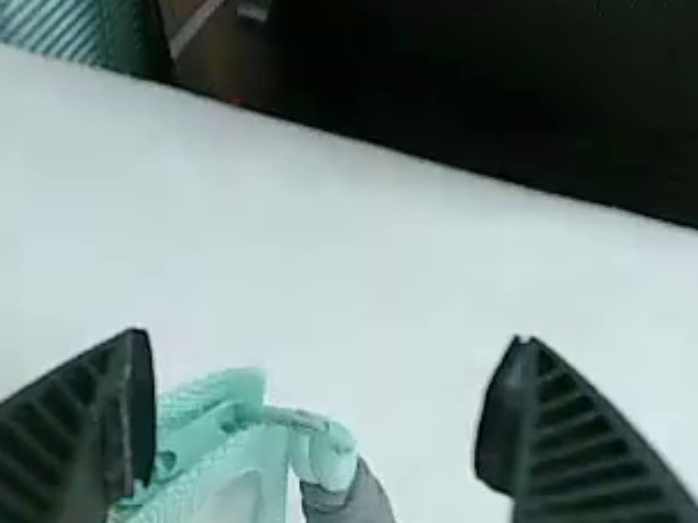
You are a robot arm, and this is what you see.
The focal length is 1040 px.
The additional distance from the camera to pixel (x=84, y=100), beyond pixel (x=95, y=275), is 7.3 centimeters.
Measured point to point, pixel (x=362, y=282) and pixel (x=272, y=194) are 6.6 centimeters apart.
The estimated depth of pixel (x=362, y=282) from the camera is 46.4 centimeters.
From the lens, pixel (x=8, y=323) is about 43.6 centimeters away.
